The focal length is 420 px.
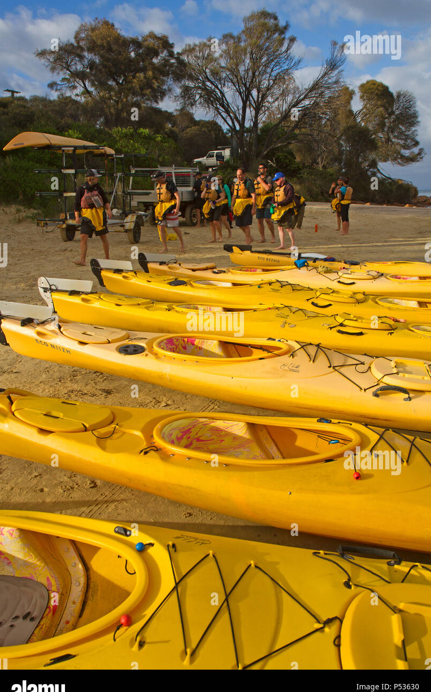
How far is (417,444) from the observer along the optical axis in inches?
95.3

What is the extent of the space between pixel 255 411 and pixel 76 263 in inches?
234

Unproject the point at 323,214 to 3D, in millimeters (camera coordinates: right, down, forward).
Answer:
(3954, -4811, 15574)

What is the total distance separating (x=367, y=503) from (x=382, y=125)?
31112 millimetres

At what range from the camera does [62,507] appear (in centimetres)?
268

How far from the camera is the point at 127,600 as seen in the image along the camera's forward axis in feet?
5.34

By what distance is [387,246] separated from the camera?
1044 cm

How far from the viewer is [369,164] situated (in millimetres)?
26874

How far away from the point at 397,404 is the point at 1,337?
3877 mm

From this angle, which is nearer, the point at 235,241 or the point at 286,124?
the point at 235,241

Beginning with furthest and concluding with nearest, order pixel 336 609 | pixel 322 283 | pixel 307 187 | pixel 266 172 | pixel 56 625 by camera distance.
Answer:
pixel 307 187
pixel 266 172
pixel 322 283
pixel 56 625
pixel 336 609

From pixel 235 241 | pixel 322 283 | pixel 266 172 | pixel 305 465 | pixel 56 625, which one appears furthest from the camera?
pixel 235 241

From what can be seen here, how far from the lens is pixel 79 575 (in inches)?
82.1

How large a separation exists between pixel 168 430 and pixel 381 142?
30117 millimetres

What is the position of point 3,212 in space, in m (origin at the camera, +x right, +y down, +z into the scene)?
(-6.04, -3.81, 12.10)

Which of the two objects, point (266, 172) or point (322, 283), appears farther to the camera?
point (266, 172)

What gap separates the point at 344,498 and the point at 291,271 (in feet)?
14.4

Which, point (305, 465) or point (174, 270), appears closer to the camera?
point (305, 465)

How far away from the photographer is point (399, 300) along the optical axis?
201 inches

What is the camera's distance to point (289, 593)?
1.69m

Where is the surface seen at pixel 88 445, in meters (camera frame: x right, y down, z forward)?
(-0.78, 0.61, 2.60)

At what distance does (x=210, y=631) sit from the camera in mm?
1536

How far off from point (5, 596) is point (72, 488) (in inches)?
32.8
